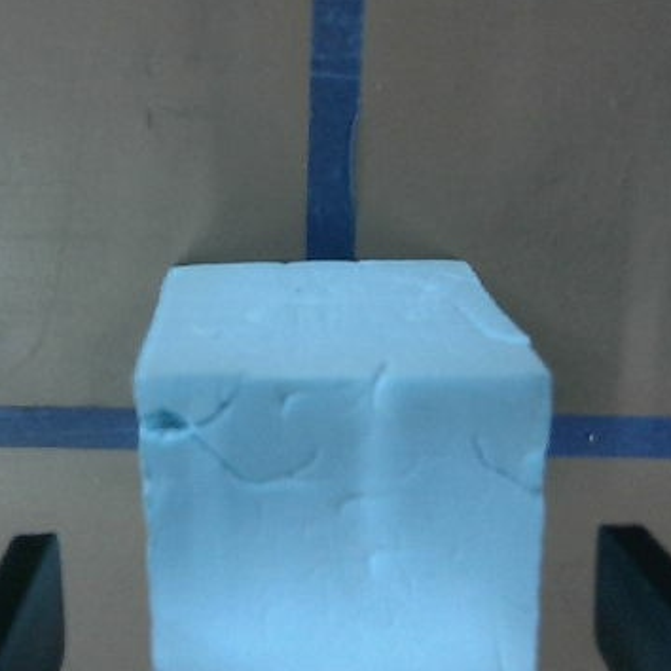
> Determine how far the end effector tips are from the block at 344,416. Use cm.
~4.6 centimetres
